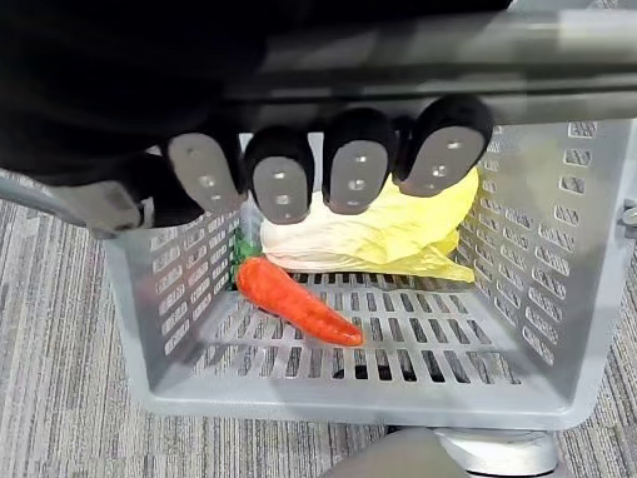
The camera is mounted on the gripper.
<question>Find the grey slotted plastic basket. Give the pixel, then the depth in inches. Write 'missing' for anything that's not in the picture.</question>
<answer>(606, 283), 9 inches</answer>
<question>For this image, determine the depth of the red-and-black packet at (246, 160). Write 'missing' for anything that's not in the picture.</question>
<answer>missing</answer>
